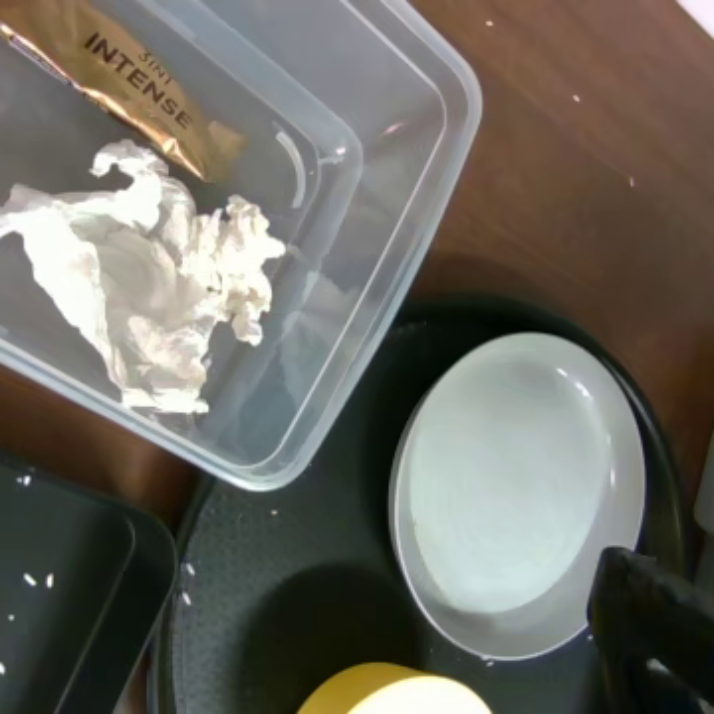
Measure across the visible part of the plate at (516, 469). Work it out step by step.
Real size ~ 18.6 cm
Edges: (434, 626), (596, 360)
Size in the image = sqrt((596 - 434)**2 + (626 - 360)**2) = 311 px
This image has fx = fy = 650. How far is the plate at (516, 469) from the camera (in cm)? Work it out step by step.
Distance from the camera = focal length * real size / size in the image = 650 * 18.6 / 311 = 38.9 cm
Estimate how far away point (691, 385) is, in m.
0.466
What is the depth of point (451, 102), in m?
0.258
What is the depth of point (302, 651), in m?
0.333
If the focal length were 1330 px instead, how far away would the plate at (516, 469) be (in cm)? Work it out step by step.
Distance from the camera = focal length * real size / size in the image = 1330 * 18.6 / 311 = 79.5 cm
